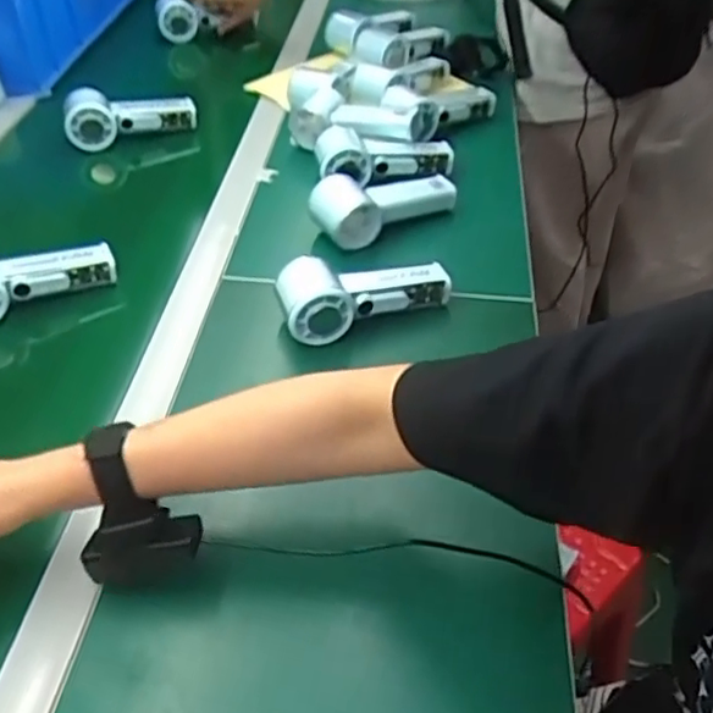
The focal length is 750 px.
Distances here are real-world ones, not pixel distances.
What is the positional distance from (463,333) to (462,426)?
320mm

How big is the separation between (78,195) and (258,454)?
91.0 cm

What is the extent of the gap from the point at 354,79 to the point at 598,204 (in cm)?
48.5

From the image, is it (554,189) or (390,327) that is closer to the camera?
(390,327)

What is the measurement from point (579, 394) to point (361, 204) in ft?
1.572

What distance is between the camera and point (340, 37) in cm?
122.7

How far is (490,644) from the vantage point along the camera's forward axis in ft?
1.482

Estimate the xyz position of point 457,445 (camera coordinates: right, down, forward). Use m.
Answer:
(0.054, 0.047, 0.400)

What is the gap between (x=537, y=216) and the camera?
1229 millimetres

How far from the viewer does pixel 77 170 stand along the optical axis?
46.55 inches

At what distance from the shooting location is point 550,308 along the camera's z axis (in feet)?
4.624

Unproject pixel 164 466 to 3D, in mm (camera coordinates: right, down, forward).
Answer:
(-115, 66, 449)

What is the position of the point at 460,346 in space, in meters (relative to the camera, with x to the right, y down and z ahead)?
(0.098, -0.010, 0.707)

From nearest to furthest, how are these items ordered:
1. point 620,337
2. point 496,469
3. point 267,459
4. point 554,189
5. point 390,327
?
point 620,337, point 496,469, point 267,459, point 390,327, point 554,189

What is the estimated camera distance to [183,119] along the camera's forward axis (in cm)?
98.8

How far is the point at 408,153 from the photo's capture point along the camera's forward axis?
2.775ft

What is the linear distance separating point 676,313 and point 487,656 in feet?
0.793

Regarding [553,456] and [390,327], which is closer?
[553,456]

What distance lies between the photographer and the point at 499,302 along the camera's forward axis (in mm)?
712

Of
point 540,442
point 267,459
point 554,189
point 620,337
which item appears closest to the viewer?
point 620,337

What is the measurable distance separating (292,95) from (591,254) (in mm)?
636

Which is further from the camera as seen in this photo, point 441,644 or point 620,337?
point 441,644

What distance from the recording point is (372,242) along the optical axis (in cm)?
77.0
